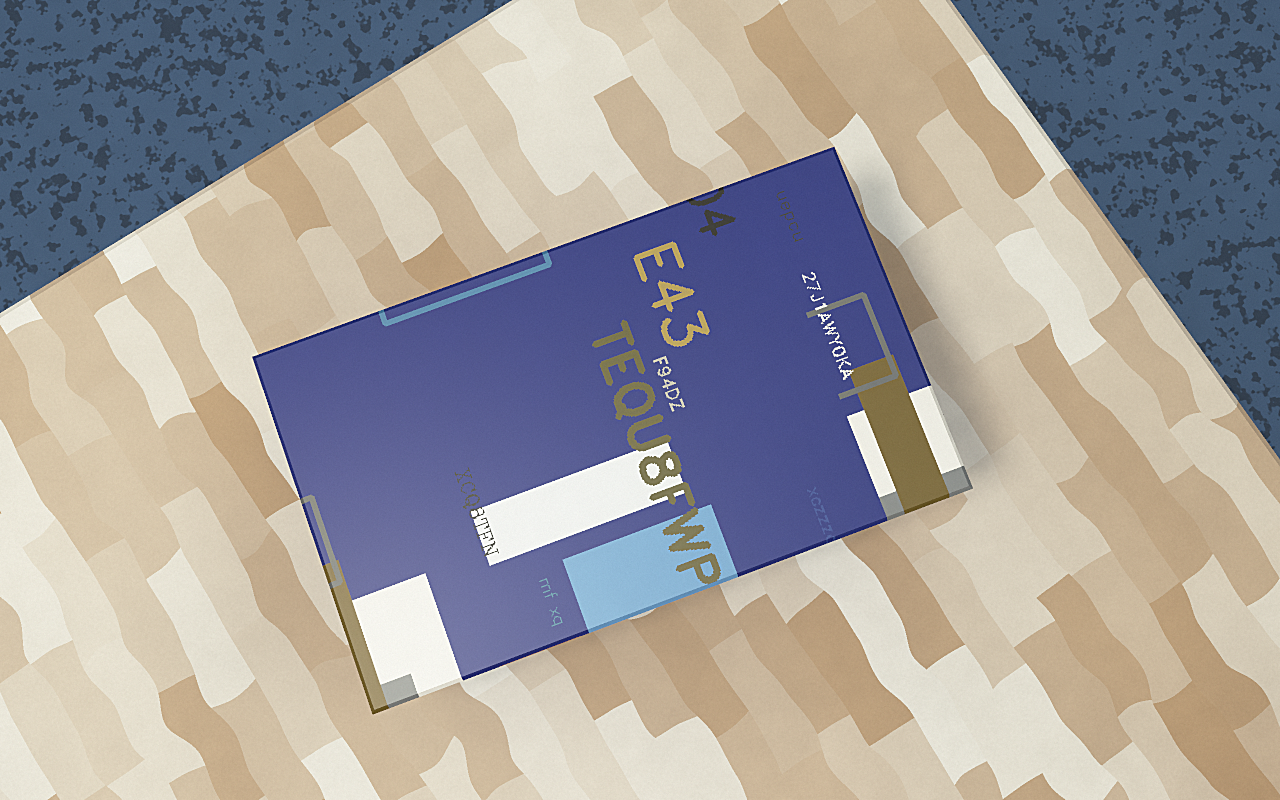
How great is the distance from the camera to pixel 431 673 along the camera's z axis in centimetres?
26.0

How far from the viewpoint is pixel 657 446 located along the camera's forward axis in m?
0.266

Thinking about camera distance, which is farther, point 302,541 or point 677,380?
point 302,541

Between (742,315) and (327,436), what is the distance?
3.43 inches

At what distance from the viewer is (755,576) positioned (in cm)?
32.5

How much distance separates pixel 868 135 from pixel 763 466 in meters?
0.115

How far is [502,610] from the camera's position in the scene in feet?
0.859

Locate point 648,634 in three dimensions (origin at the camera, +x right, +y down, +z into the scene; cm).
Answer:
(0.2, 5.7, 32.3)

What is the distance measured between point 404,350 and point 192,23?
107.6cm

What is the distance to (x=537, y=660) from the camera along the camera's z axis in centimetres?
32.2

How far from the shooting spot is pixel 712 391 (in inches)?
10.55

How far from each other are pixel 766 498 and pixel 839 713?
0.082 m

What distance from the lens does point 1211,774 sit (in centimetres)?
31.9

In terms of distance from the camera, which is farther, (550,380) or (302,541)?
(302,541)

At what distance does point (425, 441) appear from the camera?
0.266 meters

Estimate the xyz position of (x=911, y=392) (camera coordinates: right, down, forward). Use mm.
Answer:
(55, -2, 268)

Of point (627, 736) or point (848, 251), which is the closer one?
point (848, 251)

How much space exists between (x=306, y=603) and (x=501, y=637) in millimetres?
83

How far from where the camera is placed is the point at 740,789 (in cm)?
31.8

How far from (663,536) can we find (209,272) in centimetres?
14.6

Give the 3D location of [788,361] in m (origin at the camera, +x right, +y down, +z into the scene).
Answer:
(0.030, -0.008, 0.269)
